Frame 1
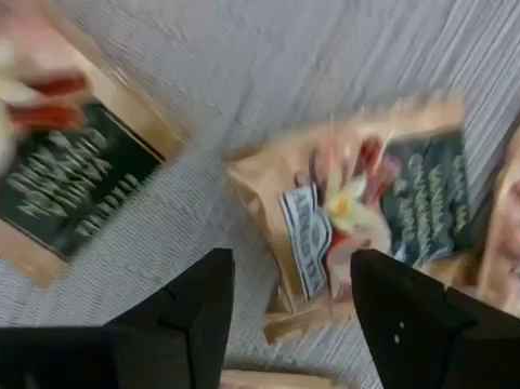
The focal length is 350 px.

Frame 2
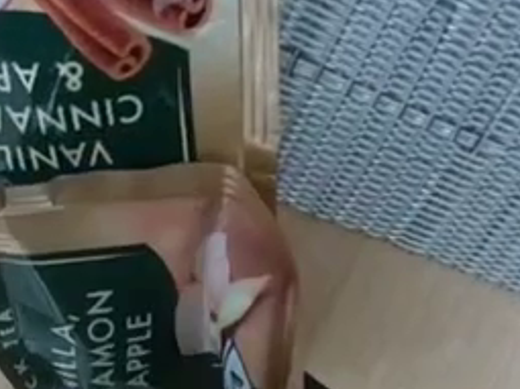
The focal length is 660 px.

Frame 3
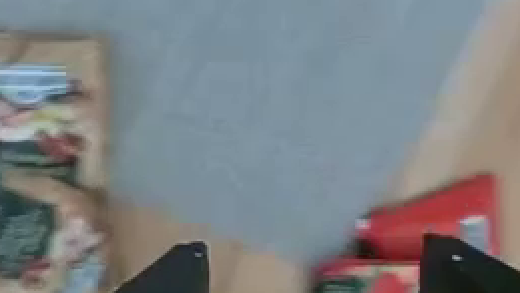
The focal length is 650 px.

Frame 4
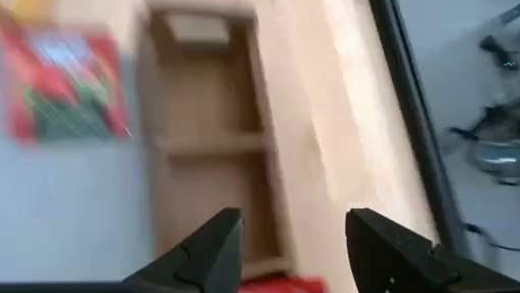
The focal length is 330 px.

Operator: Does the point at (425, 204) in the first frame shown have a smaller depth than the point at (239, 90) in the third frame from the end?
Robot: no
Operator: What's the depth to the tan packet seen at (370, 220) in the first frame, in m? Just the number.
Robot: 0.113
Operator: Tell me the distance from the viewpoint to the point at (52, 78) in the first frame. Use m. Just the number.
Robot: 0.091
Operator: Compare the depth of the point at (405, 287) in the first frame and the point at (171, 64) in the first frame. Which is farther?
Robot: point at (171, 64) in the first frame
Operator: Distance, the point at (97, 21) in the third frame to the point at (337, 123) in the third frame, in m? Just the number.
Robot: 0.117
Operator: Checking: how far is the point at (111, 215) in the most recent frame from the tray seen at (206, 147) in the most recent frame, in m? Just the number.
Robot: 0.077
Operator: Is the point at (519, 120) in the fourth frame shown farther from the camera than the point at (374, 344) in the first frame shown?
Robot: yes
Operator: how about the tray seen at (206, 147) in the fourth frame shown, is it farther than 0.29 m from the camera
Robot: no
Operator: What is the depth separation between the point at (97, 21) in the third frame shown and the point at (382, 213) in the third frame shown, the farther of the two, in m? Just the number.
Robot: 0.065
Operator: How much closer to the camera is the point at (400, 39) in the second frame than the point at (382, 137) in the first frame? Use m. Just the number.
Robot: 0.022
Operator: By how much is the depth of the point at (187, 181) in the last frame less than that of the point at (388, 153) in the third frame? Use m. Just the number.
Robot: 0.082
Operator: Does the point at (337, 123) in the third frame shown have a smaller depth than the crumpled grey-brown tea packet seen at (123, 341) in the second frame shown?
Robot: no
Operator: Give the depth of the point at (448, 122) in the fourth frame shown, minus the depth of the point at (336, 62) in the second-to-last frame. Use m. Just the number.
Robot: 1.449
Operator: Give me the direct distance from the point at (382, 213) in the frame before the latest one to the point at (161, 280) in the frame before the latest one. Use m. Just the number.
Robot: 0.249
